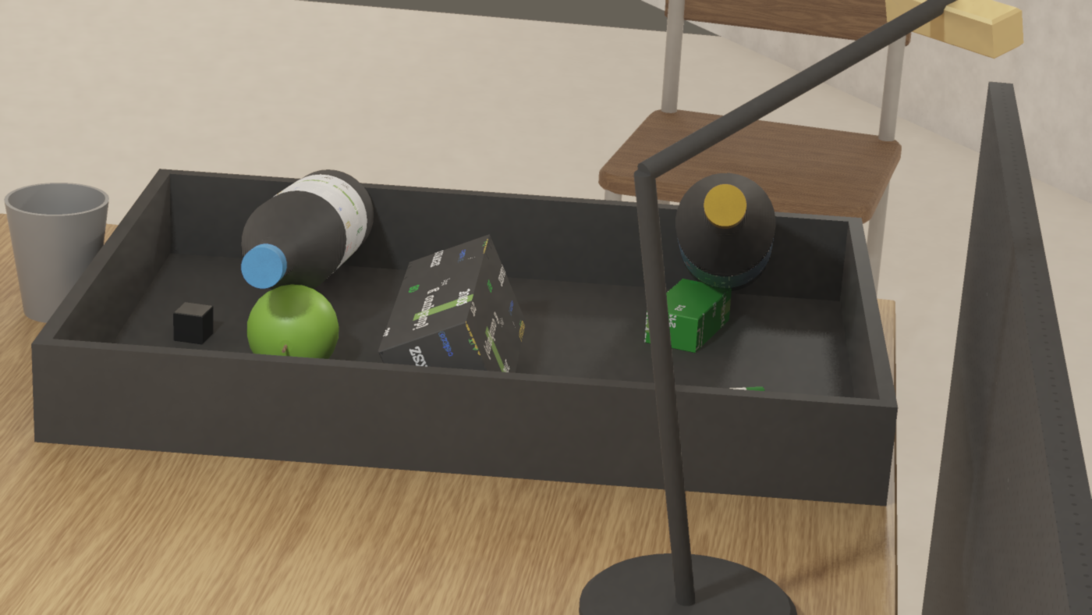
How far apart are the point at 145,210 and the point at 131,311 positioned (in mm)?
86

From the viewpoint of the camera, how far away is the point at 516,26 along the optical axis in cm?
632.0

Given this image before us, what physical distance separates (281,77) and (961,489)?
13.575ft

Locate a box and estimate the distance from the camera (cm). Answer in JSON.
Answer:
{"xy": [455, 312], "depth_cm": 163.1}

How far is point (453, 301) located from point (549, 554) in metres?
0.237

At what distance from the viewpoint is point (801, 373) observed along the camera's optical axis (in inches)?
70.95

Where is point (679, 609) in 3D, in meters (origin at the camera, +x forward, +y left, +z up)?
(1.404, -0.082, -0.185)

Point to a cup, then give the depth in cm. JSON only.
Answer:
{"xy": [54, 239], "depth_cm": 179.1}

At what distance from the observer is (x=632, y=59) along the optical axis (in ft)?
19.862

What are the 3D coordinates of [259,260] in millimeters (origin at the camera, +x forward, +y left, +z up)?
(1650, 206, 34)

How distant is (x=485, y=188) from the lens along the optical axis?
4994mm

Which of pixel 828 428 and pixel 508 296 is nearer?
pixel 828 428

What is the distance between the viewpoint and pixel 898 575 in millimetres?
3407

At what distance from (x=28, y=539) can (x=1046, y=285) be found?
673 millimetres

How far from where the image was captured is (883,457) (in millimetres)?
1582

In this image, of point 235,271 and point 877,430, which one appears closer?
point 877,430

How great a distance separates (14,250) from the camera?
1.814 metres

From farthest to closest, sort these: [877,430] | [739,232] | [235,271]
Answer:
[235,271] → [739,232] → [877,430]

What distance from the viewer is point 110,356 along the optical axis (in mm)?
1592
